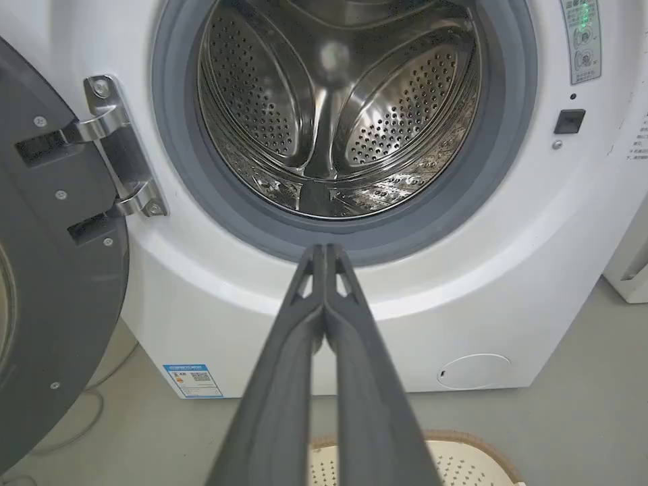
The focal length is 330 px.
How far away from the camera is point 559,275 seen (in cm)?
38.6

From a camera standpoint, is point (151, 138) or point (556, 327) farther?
point (556, 327)

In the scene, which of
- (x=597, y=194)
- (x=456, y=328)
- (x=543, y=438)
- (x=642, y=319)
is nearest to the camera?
(x=597, y=194)

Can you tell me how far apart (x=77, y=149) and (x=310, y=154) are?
45.9 centimetres

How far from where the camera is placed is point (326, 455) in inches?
16.56

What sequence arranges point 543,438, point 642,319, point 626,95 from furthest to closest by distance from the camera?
point 642,319, point 543,438, point 626,95

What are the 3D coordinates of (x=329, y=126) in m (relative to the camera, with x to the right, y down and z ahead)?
(0.008, -0.233, 0.659)

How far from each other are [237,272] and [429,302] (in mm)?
247

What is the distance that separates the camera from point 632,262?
0.664 m

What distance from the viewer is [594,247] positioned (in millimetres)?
358

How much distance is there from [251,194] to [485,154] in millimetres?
284

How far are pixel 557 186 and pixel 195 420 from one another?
65.4cm

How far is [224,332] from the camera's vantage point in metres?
0.463

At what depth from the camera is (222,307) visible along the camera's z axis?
1.411 ft

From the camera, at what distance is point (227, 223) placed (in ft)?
1.215

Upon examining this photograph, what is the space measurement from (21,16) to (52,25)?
21 mm

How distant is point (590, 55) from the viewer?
0.257 metres

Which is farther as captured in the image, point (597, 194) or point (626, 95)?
point (597, 194)

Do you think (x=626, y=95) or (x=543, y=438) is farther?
(x=543, y=438)

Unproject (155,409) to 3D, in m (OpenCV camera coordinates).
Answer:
(-0.311, 0.307, 0.616)

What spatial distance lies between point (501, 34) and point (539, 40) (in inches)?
1.38

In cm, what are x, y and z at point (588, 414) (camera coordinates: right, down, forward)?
(44.9, 29.2, 54.5)

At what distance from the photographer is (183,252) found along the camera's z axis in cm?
39.8
